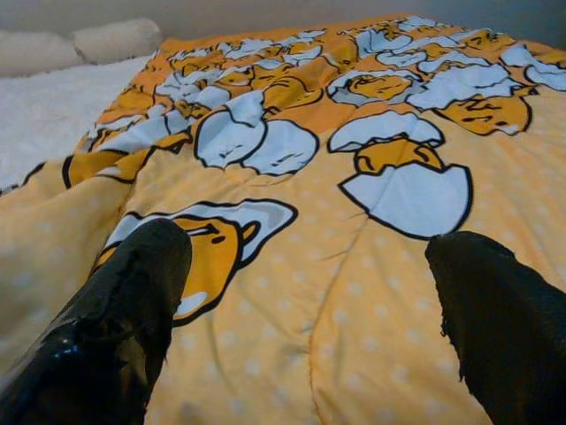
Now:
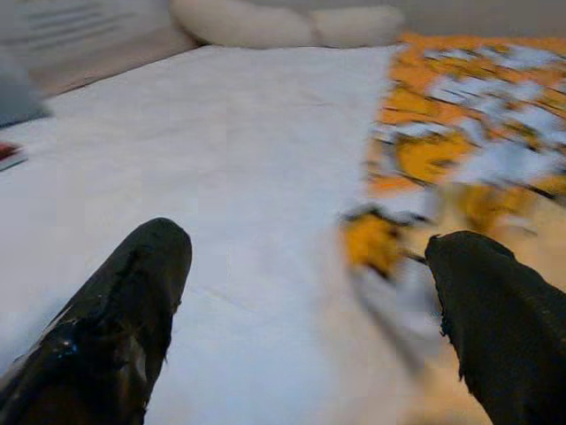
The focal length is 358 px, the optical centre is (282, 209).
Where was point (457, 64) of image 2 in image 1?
[193, 61]
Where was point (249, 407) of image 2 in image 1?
out of view
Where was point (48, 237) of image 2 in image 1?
out of view
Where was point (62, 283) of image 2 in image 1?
out of view
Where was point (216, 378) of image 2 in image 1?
out of view
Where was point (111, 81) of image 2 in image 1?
out of view
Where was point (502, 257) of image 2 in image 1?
on the gripper
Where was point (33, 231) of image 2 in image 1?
out of view
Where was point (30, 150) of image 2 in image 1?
out of view
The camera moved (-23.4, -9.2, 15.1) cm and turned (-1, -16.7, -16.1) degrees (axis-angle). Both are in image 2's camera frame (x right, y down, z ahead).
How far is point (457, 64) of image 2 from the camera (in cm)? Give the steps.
Match in image 1: (193, 61)
Lens distortion: small
Without the rotation = (193, 61) rotated by (1, 16.7, 16.1) degrees = (342, 51)
Disparity in x = 342 − 457 = -115 px
Pixels from centre = 342 − 282 = 60 px
Depth = (focal length × move right − pixels from centre × move ahead) / disparity = (358 × (-23.4) − 60 × 15.1) / (-115) = (-8377.2 − 906) / (-115) = -9283.2 / (-115) = 80.7 cm
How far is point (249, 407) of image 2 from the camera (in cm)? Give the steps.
Match in image 1: out of view, so can't triangulate
Estimated depth ≈ 22.6 cm
